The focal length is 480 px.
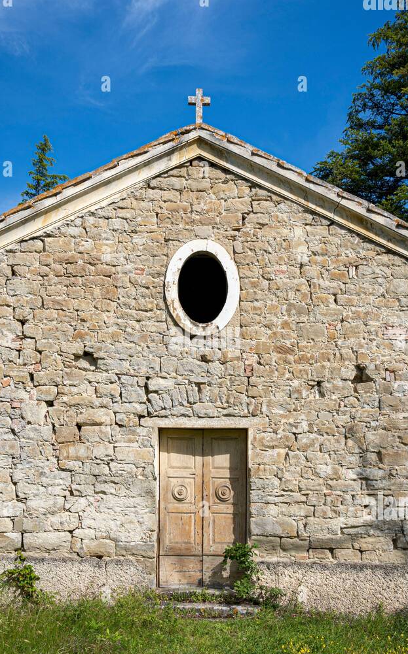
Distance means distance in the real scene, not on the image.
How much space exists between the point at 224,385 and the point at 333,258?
2.13 meters

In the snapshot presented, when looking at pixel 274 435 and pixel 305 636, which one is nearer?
pixel 305 636

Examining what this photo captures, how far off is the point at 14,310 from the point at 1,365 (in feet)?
2.37

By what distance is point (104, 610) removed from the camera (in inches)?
204

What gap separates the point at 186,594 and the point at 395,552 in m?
2.62

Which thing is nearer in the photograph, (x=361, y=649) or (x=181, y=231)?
(x=361, y=649)

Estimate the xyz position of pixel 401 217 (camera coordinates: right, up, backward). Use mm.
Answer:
(4892, 2685, -12077)

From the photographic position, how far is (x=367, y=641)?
4.77m

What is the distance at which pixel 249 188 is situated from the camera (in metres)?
6.32

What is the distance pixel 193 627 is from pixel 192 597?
58 cm

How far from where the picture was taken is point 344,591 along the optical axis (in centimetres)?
553

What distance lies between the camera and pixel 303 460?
578cm

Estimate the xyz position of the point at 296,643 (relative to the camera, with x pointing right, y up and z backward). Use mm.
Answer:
(951, -3240, -4595)

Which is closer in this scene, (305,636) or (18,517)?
(305,636)

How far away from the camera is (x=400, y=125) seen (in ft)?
42.3

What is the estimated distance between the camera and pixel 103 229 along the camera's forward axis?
6248 millimetres

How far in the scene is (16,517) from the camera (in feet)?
18.8

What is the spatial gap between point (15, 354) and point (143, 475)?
7.29 feet

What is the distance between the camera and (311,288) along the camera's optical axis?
6118 millimetres

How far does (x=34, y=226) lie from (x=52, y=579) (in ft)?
14.5

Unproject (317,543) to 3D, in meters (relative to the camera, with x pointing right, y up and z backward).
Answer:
(1.39, -2.65, -5.61)
